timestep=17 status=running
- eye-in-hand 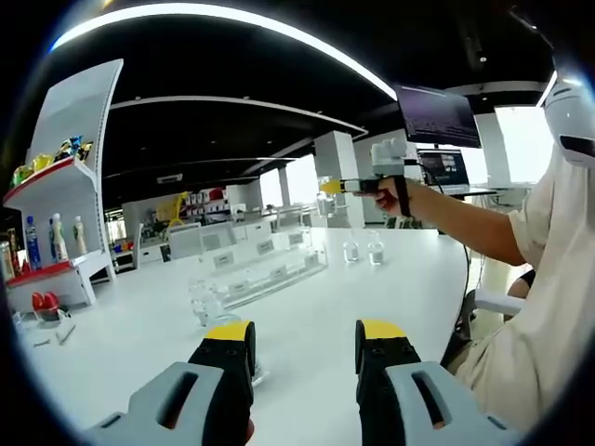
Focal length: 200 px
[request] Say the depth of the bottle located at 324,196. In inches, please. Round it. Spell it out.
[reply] seventeen inches
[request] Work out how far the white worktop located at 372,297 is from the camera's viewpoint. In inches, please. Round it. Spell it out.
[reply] fourteen inches
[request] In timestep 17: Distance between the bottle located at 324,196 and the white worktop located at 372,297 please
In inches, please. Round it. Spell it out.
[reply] nine inches
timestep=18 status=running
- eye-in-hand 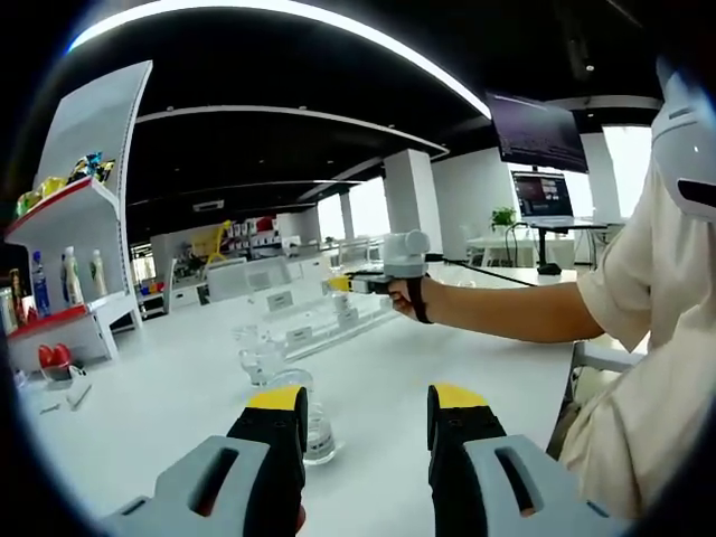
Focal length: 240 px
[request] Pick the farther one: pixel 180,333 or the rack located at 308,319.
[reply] pixel 180,333
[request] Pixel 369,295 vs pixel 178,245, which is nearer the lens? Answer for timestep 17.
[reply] pixel 369,295
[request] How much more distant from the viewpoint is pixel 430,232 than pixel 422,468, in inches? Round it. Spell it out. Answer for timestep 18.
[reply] one hundred seventy-four inches
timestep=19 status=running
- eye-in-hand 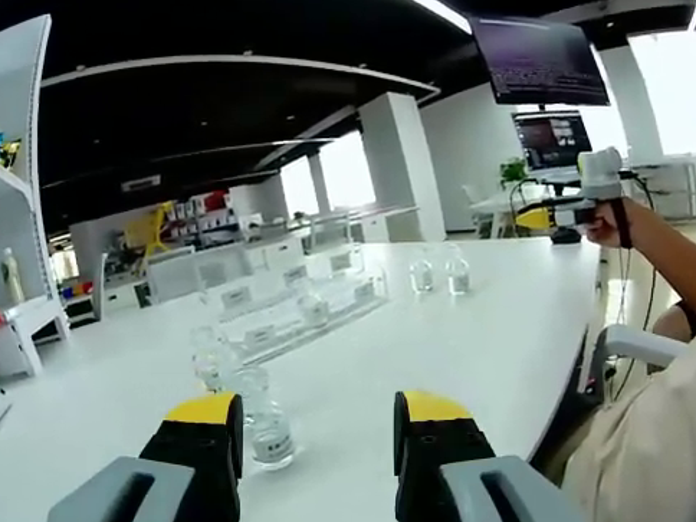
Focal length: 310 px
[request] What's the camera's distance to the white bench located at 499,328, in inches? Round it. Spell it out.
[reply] fifteen inches
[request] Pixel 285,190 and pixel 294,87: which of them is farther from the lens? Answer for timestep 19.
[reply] pixel 285,190
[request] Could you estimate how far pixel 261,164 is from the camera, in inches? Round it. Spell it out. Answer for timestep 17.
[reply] two hundred fourteen inches
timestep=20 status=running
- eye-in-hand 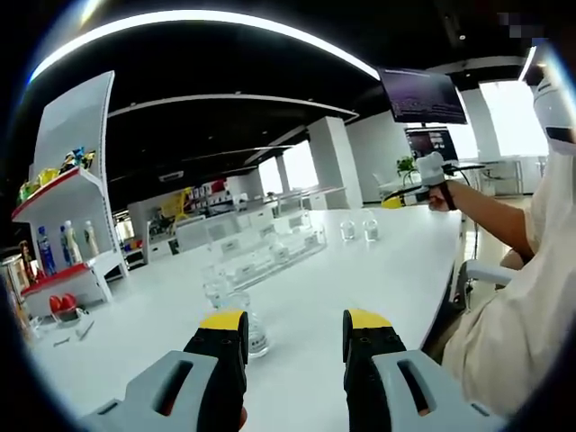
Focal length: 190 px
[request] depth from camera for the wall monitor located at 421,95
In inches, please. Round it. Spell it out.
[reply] twenty-eight inches
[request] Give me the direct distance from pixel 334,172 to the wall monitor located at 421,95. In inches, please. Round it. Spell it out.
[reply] one hundred fifty-one inches
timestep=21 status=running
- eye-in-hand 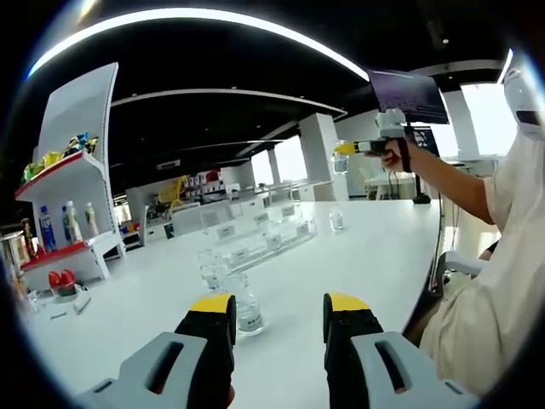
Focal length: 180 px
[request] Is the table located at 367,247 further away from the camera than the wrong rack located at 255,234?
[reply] no
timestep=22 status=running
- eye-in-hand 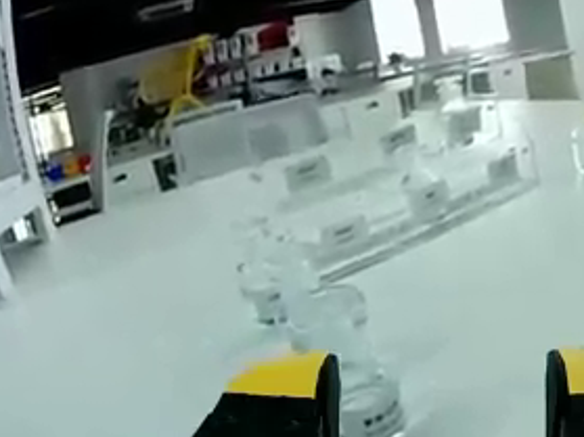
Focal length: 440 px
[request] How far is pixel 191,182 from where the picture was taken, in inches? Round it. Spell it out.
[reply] forty-nine inches
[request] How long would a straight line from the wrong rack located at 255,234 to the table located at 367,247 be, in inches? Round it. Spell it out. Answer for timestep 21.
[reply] twelve inches
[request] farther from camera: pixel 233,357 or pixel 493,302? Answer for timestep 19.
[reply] pixel 493,302
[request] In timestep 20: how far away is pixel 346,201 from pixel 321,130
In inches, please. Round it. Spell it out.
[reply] seventy-five inches
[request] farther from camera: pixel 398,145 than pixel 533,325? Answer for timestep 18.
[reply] yes
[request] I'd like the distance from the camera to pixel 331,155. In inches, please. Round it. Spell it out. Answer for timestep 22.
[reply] nineteen inches
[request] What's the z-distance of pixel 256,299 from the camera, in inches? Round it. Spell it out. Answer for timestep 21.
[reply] twelve inches
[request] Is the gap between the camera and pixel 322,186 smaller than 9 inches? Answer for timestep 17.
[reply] no
